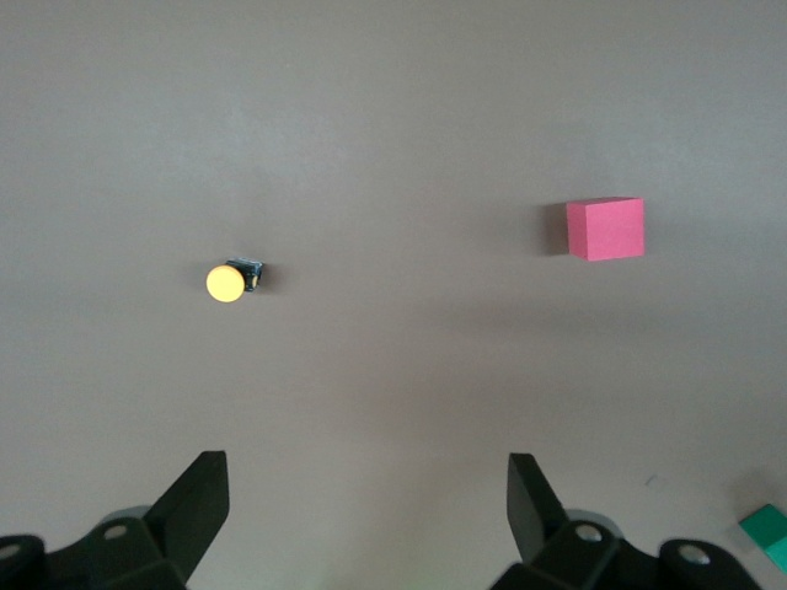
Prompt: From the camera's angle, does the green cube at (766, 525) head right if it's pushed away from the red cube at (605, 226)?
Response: Yes.

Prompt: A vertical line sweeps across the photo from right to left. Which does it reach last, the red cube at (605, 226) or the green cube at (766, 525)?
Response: The red cube.

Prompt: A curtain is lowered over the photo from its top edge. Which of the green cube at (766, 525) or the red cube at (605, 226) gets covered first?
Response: The red cube.

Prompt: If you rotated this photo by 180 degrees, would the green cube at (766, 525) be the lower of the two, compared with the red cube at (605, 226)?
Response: No.

